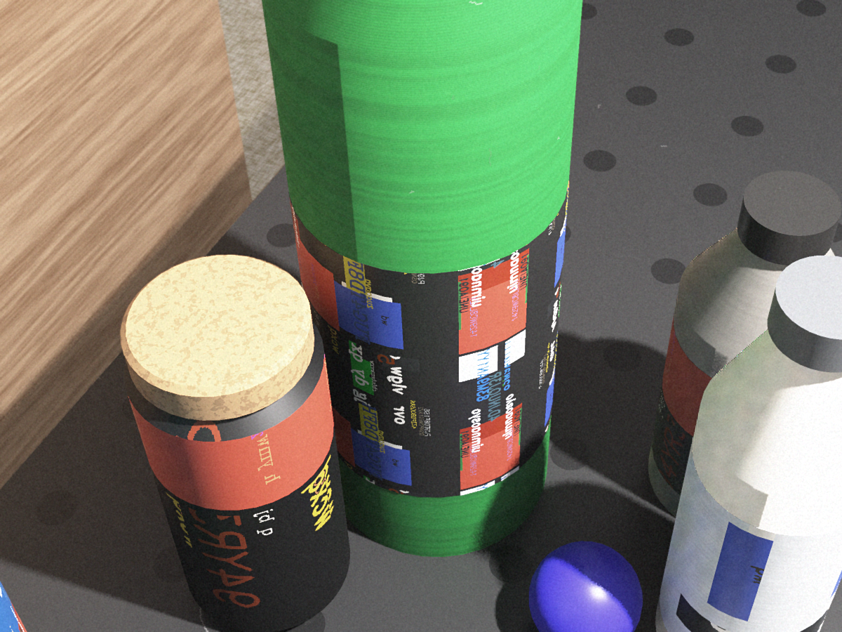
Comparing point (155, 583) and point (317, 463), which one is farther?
point (155, 583)

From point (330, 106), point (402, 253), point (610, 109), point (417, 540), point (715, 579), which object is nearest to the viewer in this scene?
point (330, 106)

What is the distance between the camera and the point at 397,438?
17.11 inches

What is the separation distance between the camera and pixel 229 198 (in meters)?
1.327

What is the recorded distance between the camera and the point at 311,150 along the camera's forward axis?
1.166ft

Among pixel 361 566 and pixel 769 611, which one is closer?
pixel 769 611

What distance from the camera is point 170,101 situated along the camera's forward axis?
46.10 inches

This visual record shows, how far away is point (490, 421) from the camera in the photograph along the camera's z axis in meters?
0.432

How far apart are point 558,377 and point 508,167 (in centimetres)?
20.8

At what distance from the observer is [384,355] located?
40.4 cm

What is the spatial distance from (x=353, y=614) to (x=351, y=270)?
15.4 centimetres

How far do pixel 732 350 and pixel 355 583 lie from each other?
0.167 meters

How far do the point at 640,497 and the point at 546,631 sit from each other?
8.4 centimetres

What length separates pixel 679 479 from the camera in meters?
0.479

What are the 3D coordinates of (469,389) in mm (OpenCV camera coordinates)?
(16, 24, 415)

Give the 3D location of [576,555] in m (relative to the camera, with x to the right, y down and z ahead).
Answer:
(0.054, 0.082, 0.442)

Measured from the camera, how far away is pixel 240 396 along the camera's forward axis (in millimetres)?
367
